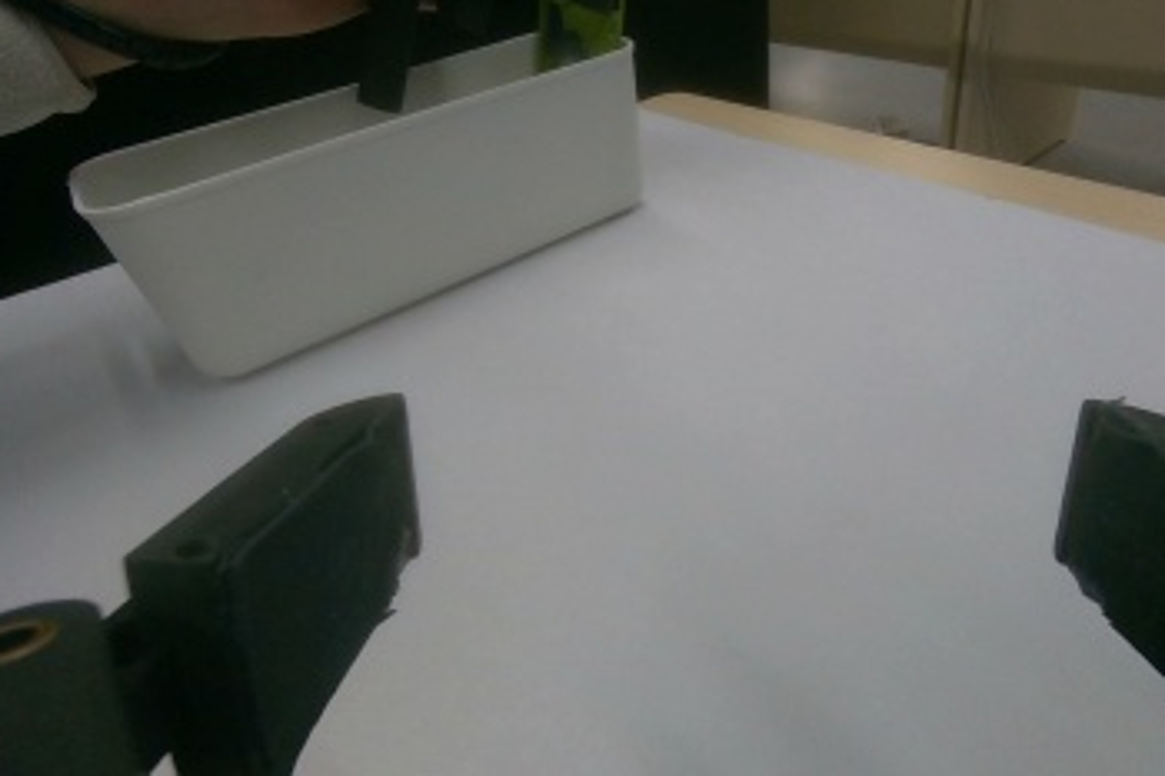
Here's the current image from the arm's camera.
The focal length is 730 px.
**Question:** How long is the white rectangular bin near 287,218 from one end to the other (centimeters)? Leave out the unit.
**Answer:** 25.4

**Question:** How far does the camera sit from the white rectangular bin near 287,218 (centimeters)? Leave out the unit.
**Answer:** 32.2

